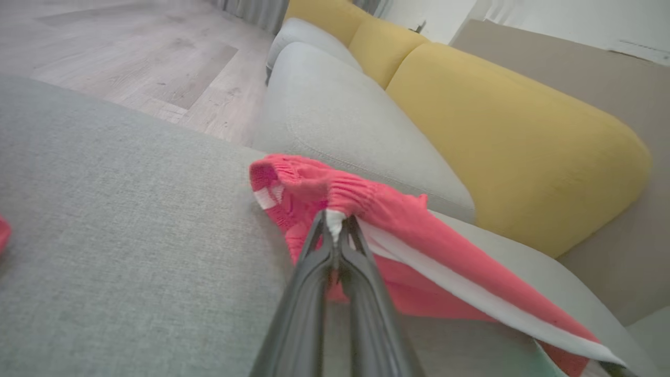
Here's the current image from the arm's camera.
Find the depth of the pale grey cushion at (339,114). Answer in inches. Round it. approx. 24in
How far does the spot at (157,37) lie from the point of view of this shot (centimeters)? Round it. approx. 137cm
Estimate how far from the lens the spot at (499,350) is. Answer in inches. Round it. approx. 9in
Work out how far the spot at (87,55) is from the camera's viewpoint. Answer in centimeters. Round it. approx. 94cm
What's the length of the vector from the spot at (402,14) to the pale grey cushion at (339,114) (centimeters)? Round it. approx. 236cm
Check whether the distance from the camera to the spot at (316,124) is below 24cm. no
